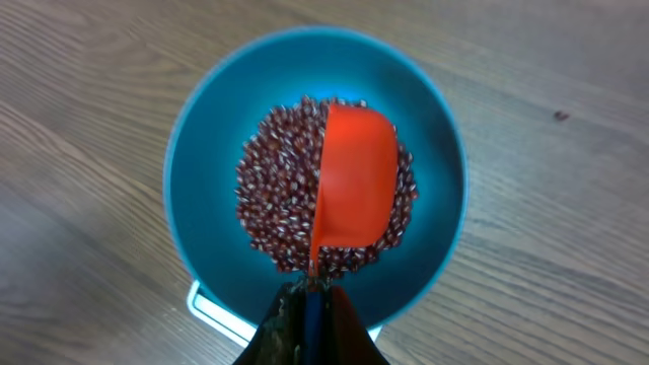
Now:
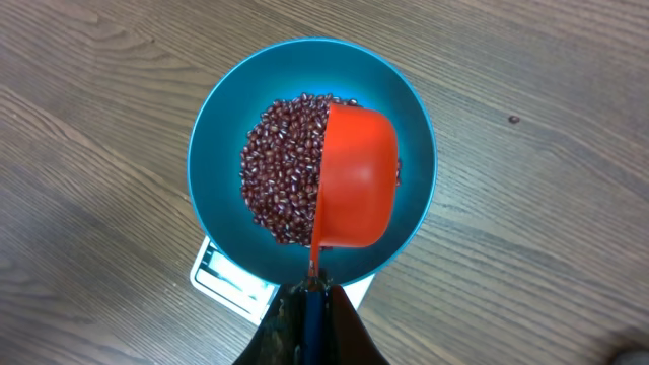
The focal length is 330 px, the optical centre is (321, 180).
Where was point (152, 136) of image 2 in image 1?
[146, 147]
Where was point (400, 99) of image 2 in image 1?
[419, 101]
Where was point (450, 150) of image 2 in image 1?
[482, 155]
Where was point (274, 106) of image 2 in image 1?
[272, 114]
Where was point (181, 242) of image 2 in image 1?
[178, 263]
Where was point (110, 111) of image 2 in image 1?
[101, 120]
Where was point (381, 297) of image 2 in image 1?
[403, 328]
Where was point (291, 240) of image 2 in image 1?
[294, 267]
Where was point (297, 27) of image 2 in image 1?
[298, 19]
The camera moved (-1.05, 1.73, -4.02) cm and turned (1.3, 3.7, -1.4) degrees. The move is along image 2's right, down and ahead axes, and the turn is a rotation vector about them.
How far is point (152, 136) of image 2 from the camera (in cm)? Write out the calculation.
Same point in image 1: (146, 147)
Lens distortion: small
With the camera's turn undone = (146, 147) rotated by (-1.3, -3.7, 1.4) degrees = (119, 149)
Parallax in x = 119 − 152 = -33 px
Pixels from centre = 119 − 321 = -202 px
Depth = (focal length × move right − pixels from centre × move ahead) / parallax = (330 × (-1.05) − (-202) × (-4.02)) / (-33) = (-346.5 − 812.04) / (-33) = -1158.54 / (-33) = 35.1 cm
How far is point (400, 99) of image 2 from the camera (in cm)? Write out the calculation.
Same point in image 1: (419, 101)
Lens distortion: small
With the camera's turn undone = (419, 101) rotated by (-1.3, -3.7, 1.4) degrees = (398, 112)
Parallax in y = 112 − 99 = 13 px
Pixels from centre = 112 − 180 = -68 px
Depth = (focal length × move down − pixels from centre × move ahead) / parallax = (330 × 1.73 − (-68) × (-4.02)) / 13 = (570.9 − 273.36) / 13 = 297.54 / 13 = 22.9 cm
